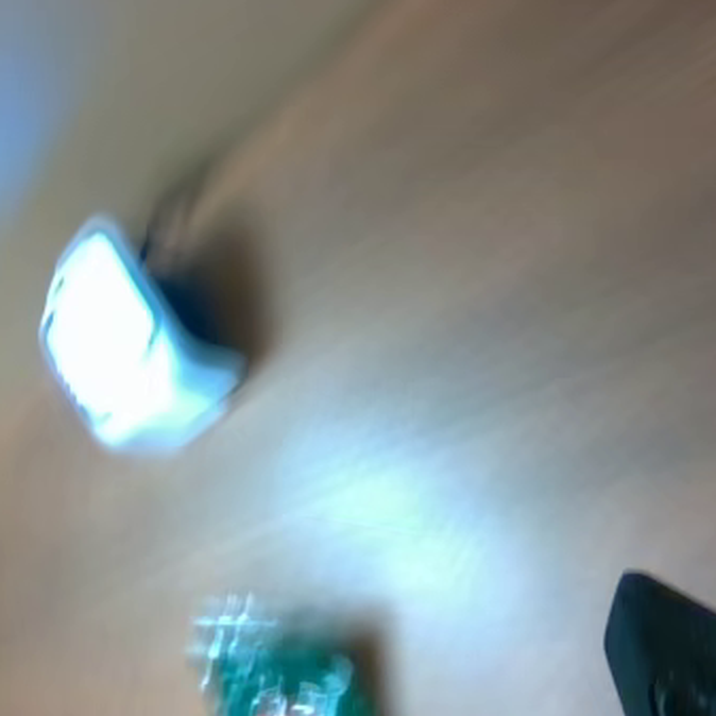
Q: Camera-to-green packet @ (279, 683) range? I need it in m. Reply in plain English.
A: The range from the camera to the green packet @ (279, 683) is 0.423 m.
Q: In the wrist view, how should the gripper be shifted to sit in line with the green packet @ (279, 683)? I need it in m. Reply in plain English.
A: The lateral and vertical move bringing the gripper in line with the green packet @ (279, 683) is 0.000 m to the right and 0.291 m down.
